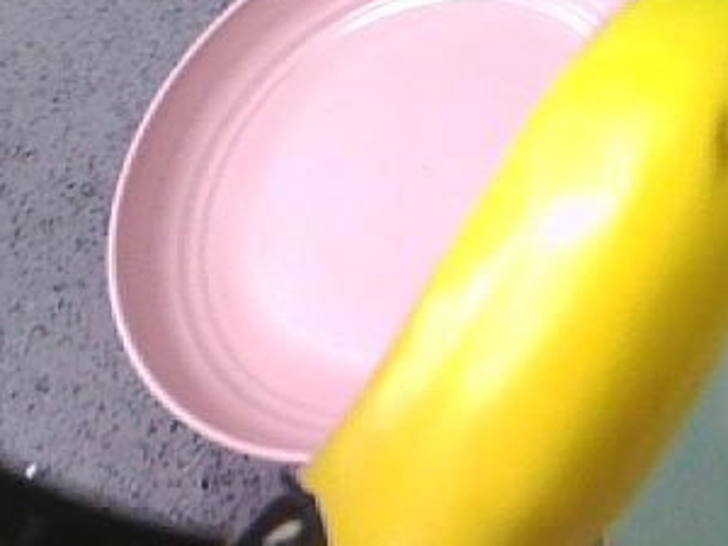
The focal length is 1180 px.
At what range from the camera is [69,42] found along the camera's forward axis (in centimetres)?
50.0

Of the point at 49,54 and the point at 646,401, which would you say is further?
the point at 49,54

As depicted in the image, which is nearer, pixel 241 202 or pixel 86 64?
pixel 241 202

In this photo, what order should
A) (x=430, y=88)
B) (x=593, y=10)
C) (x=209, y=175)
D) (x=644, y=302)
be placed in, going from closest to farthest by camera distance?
(x=644, y=302), (x=593, y=10), (x=430, y=88), (x=209, y=175)

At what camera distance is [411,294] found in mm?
364

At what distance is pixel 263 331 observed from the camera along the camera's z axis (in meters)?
0.386

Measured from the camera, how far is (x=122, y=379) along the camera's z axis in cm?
40.7

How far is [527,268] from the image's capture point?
13.9 cm

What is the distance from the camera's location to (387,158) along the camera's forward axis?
394 millimetres

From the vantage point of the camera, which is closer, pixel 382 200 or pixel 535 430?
pixel 535 430

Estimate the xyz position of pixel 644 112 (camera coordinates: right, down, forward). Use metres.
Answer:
(0.032, -0.018, 0.134)

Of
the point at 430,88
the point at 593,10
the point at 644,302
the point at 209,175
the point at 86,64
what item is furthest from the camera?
the point at 86,64

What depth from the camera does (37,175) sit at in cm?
47.2

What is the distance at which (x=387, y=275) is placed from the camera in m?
0.373

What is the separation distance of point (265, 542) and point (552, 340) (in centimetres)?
4.8

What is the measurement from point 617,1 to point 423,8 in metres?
0.079

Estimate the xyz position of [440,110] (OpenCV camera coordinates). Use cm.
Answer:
(2.5, -5.4, 39.1)

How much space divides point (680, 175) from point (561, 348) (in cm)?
2.4

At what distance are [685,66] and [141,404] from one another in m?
0.293

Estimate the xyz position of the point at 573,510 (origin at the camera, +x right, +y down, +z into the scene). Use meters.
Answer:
(0.026, 0.030, 0.146)

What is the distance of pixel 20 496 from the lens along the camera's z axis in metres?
0.180

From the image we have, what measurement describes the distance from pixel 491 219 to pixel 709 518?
0.398ft

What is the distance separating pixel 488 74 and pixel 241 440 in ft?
0.463
